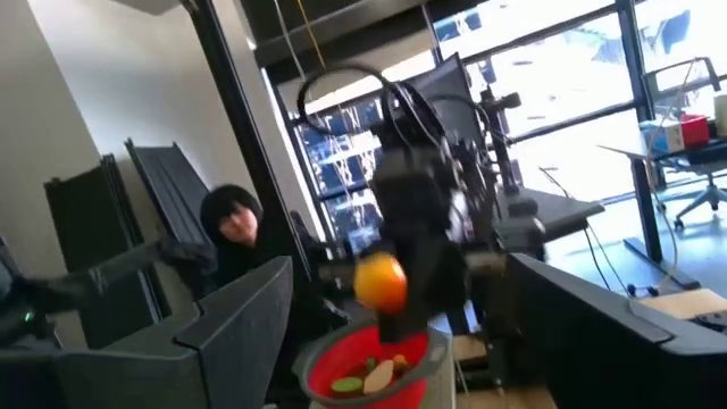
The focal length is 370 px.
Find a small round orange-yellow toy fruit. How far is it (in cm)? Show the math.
Position in the image: (379, 278)
Edge pixels: (379, 253), (379, 310)
Span in the image = 310 - 253 = 57 px
Real span ~ 3.7 cm
Depth = focal length * real span / span in the image = 370 * 3.7 / 57 = 24.0 cm
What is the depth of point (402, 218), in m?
0.28
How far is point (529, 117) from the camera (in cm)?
338.4
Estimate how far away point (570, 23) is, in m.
3.15
